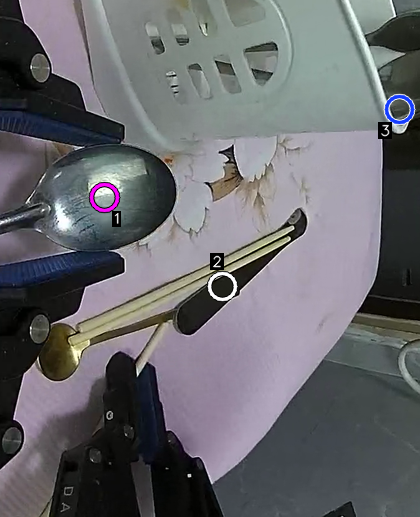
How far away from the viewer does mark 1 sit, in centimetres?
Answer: Close to 12 cm.
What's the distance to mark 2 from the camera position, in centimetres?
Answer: The camera is 26 cm from mark 2.
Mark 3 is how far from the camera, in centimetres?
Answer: 11 cm from the camera.
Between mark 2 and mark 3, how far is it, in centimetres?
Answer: Best guess: 17 cm.
